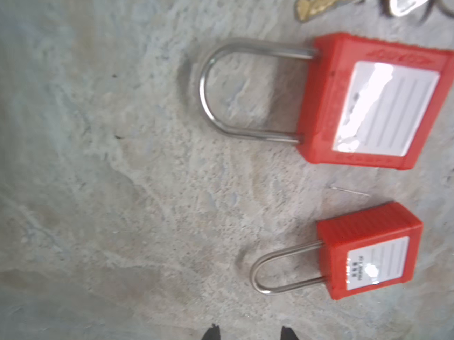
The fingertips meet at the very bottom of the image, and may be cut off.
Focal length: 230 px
How much further along its pointing direction must the tool tip go to reach the level of the white label at (369,251)?
3.1 cm from the fingertips.
In the hand cam, gripper up or down to aim squarely at the white label at (369,251)?
Shift up, then it points at the white label at (369,251).
Where does the white label at (369,251) sit laterally compared with the fingertips?
Close to 6.0 cm to the right.
